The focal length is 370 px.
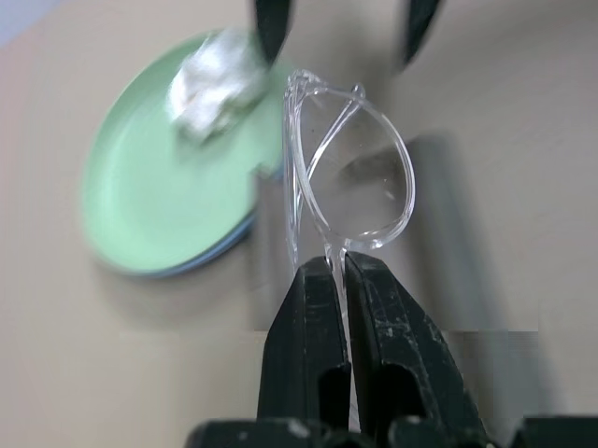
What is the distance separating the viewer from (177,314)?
0.801 feet

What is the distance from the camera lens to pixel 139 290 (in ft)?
0.879

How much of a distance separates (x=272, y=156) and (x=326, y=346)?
0.632ft

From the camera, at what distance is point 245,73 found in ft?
0.908

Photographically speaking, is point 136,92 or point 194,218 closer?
point 194,218

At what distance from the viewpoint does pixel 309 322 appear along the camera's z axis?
68 mm

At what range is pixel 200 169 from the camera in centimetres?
27.3

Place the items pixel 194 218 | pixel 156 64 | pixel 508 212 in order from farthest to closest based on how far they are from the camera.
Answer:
1. pixel 156 64
2. pixel 194 218
3. pixel 508 212

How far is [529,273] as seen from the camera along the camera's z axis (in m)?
0.165

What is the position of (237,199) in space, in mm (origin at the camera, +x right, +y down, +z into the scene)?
(-40, -17, 243)

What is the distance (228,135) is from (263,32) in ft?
0.283

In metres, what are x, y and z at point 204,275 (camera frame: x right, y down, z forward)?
(-0.062, 0.033, 0.243)

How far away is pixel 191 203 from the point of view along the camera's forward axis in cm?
26.3

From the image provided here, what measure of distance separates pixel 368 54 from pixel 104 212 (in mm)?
234

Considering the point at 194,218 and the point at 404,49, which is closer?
the point at 404,49

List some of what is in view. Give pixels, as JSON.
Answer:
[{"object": "clear-framed glasses", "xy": [350, 177]}]

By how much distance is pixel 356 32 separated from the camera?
249 millimetres

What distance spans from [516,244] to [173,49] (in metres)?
0.305
